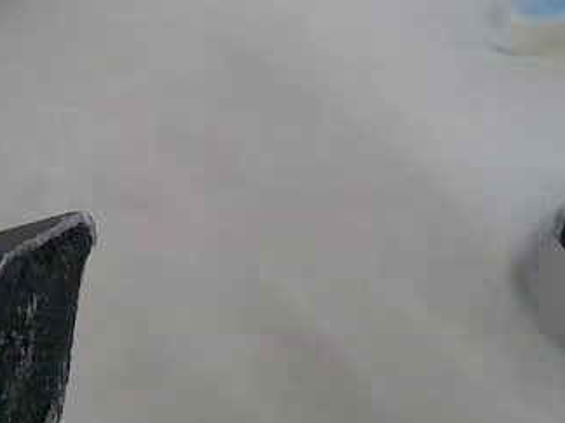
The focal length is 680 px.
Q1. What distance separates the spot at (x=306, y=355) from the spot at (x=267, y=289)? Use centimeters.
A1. Roughly 2 cm.

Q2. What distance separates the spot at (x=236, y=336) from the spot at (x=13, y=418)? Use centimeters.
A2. Roughly 10 cm.

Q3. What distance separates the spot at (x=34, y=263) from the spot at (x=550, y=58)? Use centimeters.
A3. Roughly 26 cm.

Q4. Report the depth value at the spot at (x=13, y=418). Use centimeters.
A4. The camera is 7 cm from the spot at (x=13, y=418).

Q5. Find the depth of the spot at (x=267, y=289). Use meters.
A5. Approximately 0.18 m.

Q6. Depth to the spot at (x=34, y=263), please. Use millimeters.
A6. Approximately 79 mm.

